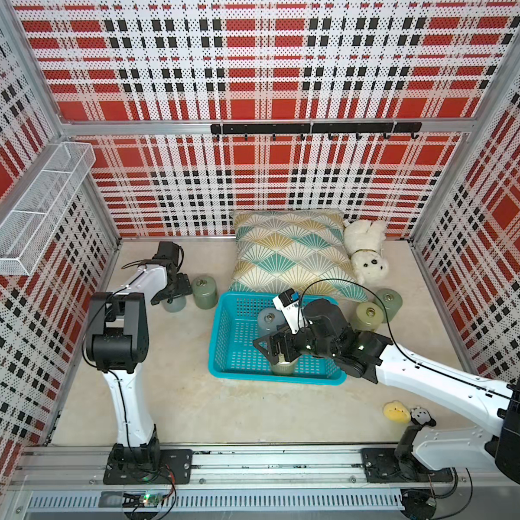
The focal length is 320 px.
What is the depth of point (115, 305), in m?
0.592
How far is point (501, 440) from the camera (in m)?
0.417
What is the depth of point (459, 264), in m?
1.032
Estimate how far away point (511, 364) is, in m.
0.829
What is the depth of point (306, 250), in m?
0.979
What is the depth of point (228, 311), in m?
0.957
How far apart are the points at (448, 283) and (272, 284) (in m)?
0.624
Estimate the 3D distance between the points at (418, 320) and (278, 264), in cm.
49.0
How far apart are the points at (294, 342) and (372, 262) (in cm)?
50.6
